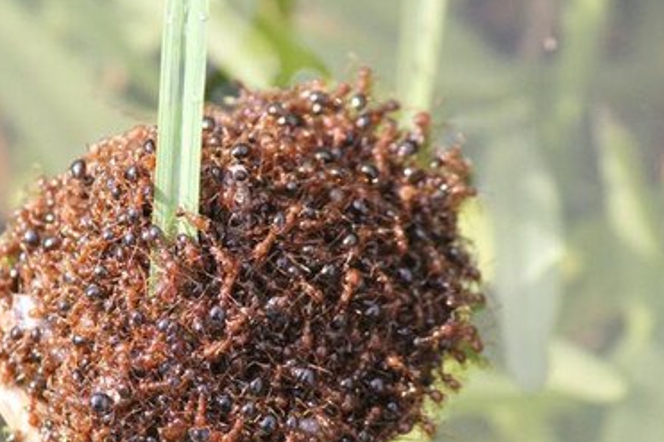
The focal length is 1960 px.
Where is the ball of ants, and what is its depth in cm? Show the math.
Position in the image: (244, 305)
Endpoints: (4, 380), (459, 237)
Size in the image = √((459 − 4)² + (380 − 237)²) = 477 px
Real size ≈ 5.7 cm
Distance from the camera = focal length × real size ÷ size in the image = 1960 × 5.7 ÷ 477 = 23.4 cm
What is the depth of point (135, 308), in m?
0.232
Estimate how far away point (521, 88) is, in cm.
32.9
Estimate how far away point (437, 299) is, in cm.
24.3
